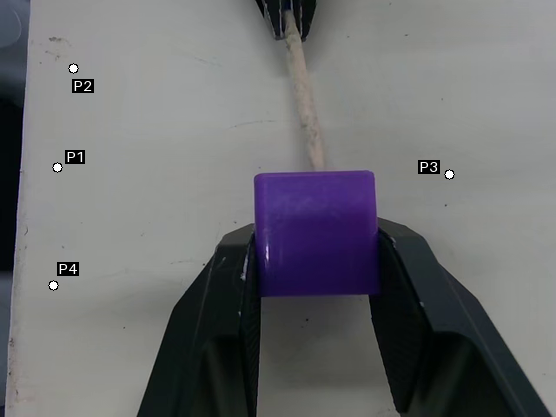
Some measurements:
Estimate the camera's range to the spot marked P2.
122 millimetres
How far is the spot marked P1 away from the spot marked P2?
38 millimetres
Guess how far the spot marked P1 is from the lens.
113 millimetres
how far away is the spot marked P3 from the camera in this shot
112 millimetres
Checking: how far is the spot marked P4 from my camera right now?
104 millimetres
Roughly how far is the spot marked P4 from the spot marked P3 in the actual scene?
131 millimetres
